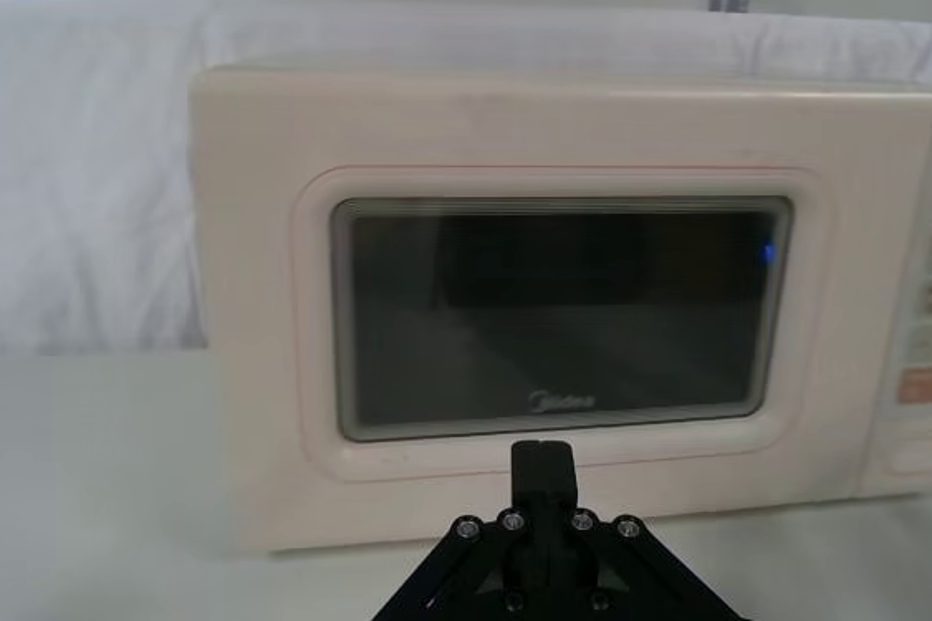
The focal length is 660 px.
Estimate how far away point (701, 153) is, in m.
0.307
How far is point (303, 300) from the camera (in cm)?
29.6
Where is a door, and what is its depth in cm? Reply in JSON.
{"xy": [547, 308], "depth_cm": 32.4}
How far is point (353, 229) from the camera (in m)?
0.293
